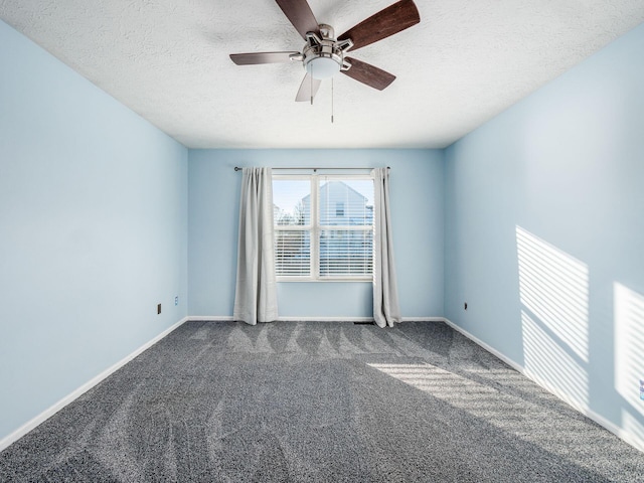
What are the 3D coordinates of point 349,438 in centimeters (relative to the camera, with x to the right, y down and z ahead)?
(16, 117, 177)

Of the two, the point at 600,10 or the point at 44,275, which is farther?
the point at 44,275

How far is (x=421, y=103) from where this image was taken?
268cm

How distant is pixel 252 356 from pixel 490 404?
2.07 meters

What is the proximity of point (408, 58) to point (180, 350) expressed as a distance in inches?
130

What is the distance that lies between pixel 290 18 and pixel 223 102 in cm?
142

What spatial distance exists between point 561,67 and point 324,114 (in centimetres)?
185

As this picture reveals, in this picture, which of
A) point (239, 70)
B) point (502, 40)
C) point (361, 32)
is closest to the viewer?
point (361, 32)

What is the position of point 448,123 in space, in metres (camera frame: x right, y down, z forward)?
(1.33, -1.25, 3.14)

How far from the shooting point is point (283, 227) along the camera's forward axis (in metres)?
4.12

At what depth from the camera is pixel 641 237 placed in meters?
1.67

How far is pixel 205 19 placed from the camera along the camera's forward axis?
1.66 meters

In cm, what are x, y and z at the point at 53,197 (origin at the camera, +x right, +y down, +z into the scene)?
(-181, -30, 201)

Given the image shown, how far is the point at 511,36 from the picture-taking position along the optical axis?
179 centimetres

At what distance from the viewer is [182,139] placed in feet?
12.1

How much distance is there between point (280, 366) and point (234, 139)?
8.73ft

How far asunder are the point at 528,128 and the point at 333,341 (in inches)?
109

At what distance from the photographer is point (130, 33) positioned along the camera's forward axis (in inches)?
69.8

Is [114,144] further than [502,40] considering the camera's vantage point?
Yes

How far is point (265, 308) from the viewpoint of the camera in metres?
3.96

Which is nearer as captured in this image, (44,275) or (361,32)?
(361,32)

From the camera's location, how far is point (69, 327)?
2150 millimetres

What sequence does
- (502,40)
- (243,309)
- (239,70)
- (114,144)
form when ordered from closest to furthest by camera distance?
(502,40) < (239,70) < (114,144) < (243,309)
